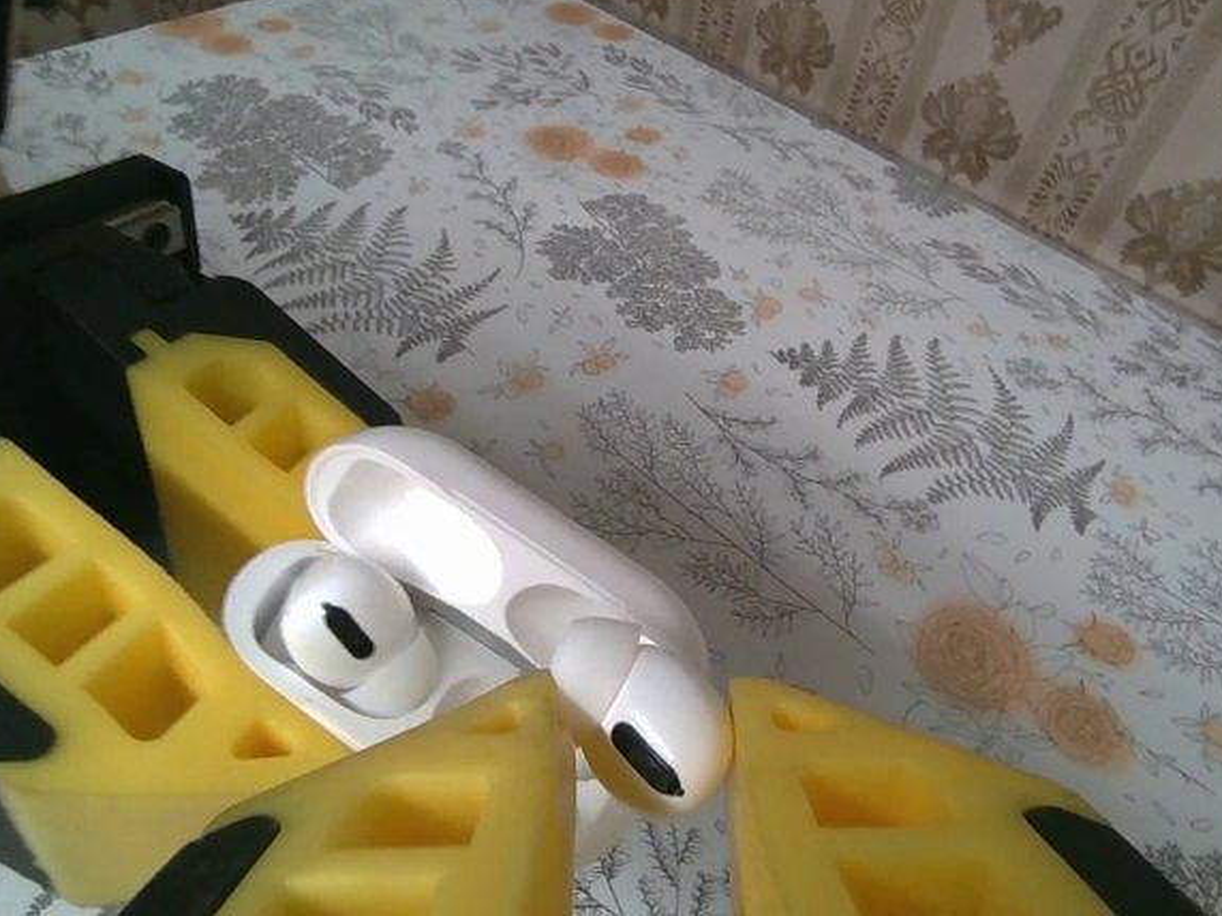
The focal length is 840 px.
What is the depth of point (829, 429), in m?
0.38
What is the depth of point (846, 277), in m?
0.45
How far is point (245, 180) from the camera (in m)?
0.46
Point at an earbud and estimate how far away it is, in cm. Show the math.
Pixel: (647, 722)
Edge pixels: (553, 654), (720, 784)
Apparent span = √((720 − 553)² + (784 − 654)²) = 212 px
Physical span ≈ 2.1 cm
Distance from the camera = focal length × physical span / apparent span = 840 × 2.1 / 212 = 8.3 cm
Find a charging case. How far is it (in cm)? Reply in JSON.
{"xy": [405, 499], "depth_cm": 10.6}
